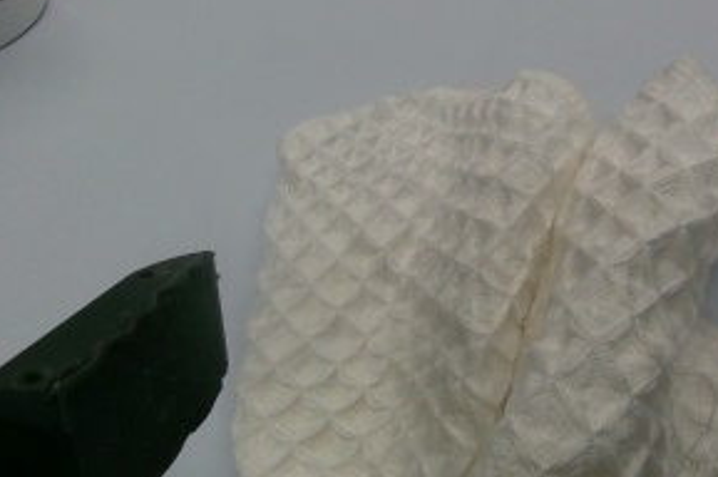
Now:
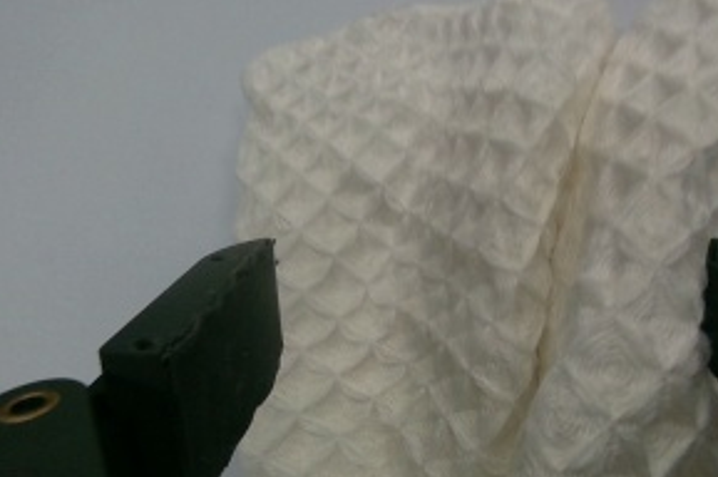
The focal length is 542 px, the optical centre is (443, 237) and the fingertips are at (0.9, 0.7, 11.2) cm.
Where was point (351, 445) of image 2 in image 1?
out of view
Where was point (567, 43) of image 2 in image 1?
[548, 139]
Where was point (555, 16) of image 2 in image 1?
[540, 114]
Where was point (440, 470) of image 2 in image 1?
out of view
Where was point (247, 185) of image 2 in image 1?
[271, 241]
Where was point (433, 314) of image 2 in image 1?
[418, 366]
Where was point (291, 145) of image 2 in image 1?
[312, 208]
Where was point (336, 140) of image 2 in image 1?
[350, 207]
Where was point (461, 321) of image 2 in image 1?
[438, 374]
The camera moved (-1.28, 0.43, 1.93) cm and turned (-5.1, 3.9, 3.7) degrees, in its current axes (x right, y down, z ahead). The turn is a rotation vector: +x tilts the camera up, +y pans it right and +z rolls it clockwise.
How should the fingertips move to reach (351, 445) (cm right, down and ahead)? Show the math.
Same point in image 1: out of view, so can't triangulate
Depth by eye ≈ 12.7 cm
Right of the camera = (x - centre x) · depth / focal length = (351 - 443) · 12.7 / 542 = -2.2 cm
Down from the camera = (y - centre y) · depth / focal length = (445 - 237) · 12.7 / 542 = 4.9 cm
From the fingertips = (right, down, depth) - fingertips = (-2.2, 4.9, 12.7) - (0.9, 0.7, 11.2) = (-3.1, 4.2, 1.5) cm
If I closed now, would that point be between the fingertips? no
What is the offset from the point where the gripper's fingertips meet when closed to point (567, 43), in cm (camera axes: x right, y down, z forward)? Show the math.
Same point in image 1: (548, 139)
Lens distortion: small
Without the rotation = (548, 139) rotated by (5.1, -3.9, -3.7) degrees = (504, 84)
Parallax in x = 504 - 567 = -63 px
Pixels from centre = 504 - 443 = 61 px
Depth = (focal length · move right - pixels from centre · move ahead) / parallax = (542 · (-1.28) - 61 · 1.93) / (-63) = (-693.76 - 117.73) / (-63) = -811.49 / (-63) = 12.9 cm
Right of the camera = (x - centre x) · depth / focal length = (567 - 443) · 12.9 / 542 = 3.0 cm
Down from the camera = (y - centre y) · depth / focal length = (43 - 237) · 12.9 / 542 = -4.6 cm
From the fingertips = (right, down, depth) - fingertips = (3.0, -4.6, 12.9) - (0.9, 0.7, 11.2) = (2.1, -5.3, 1.7) cm
If I closed now, would that point be between the fingertips? no
